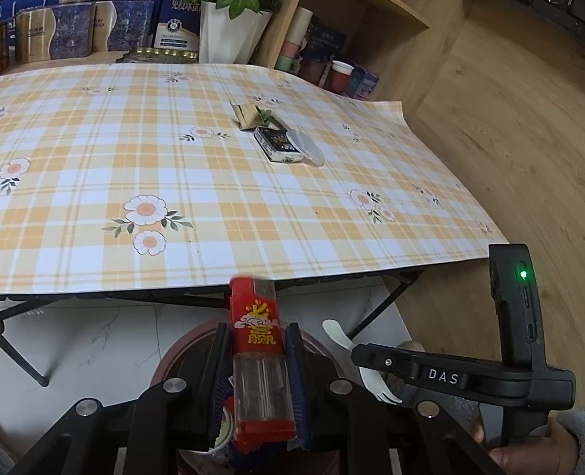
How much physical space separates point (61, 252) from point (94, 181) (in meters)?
0.090

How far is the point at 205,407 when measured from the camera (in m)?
0.066

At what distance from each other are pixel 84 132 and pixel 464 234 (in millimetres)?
600

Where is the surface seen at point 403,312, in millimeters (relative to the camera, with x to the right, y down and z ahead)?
(397, 255, 963)

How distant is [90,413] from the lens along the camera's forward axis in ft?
0.179

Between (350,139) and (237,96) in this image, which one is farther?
(350,139)

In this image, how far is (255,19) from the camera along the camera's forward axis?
54.6 cm

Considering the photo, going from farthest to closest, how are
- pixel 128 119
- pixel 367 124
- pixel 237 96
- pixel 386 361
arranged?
pixel 367 124 → pixel 237 96 → pixel 128 119 → pixel 386 361

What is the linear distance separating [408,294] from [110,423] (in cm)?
100.9

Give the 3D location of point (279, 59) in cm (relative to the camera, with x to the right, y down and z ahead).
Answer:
(-1.9, -46.9, 67.3)

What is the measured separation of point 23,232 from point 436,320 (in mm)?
1000

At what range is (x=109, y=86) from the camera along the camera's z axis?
0.377 m

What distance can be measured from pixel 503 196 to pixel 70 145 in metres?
0.914

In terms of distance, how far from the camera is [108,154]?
0.263m

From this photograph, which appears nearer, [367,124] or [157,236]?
[157,236]

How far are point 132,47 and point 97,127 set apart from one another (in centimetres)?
57.0

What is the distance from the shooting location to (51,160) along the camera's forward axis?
0.746 feet

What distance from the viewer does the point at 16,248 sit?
154 millimetres

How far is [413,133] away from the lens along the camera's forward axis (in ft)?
2.962

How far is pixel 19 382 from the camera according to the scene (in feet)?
1.228

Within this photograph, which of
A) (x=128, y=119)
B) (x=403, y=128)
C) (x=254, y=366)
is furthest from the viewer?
(x=403, y=128)

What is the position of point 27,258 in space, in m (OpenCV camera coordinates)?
(-0.199, 0.012, 0.155)

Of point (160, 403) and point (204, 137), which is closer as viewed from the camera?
point (160, 403)
